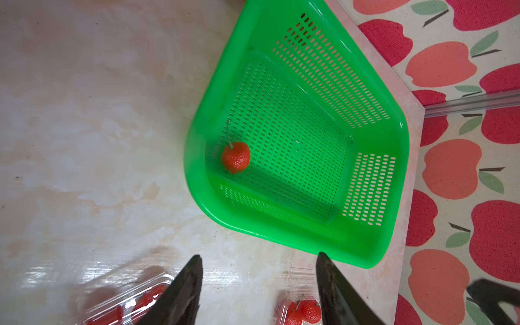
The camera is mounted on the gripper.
Relative to the gripper, how far over to the left or right is the strawberry at [309, 308]? A rough figure will do. Tell me briefly.
Something like 9cm to the right.
Relative to the gripper, how far over to the left or right is the green basket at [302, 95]? A rough figure will do. Tell me briefly.
Something like 8cm to the right.
Along the tool's pointing axis, how far past the tip is the green basket? A rough figure will do. Tell me briefly.
About 27cm, forward only.
Compute the depth of the strawberry at [309, 308] in camera coordinates. A rough figure will do. Tell me briefly.
About 32cm from the camera.
